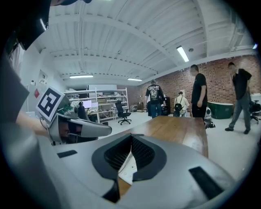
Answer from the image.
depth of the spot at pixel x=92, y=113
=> Roughly 2.148 m.
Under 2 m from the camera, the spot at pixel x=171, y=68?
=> No.
